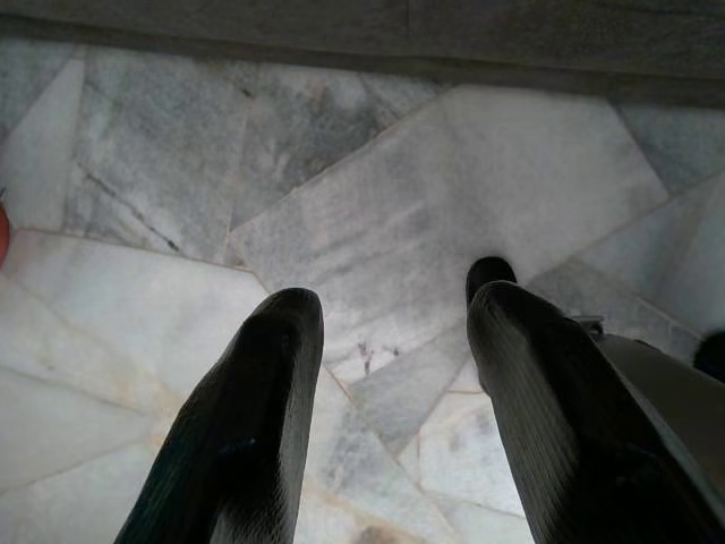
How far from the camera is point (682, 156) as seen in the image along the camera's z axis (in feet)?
2.075

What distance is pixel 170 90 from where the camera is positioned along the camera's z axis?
73.5cm

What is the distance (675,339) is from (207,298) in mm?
693

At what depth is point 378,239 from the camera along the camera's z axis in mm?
687

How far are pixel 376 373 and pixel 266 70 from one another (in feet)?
1.621

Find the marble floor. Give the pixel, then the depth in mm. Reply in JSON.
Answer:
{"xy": [397, 193], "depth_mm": 682}

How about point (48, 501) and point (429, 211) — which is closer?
point (429, 211)

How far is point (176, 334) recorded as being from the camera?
2.434ft

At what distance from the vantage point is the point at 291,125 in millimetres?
704

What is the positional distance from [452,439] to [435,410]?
0.158ft

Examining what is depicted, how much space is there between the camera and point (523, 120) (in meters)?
0.656

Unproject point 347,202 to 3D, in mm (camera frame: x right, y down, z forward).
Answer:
(-31, -103, 693)

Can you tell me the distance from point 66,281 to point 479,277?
68.1 centimetres

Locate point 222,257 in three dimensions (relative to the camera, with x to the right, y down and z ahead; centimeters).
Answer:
(-22.9, -2.0, 72.5)

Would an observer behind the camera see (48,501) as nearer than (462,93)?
No

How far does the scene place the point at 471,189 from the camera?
0.667m

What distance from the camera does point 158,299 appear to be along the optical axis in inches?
29.36
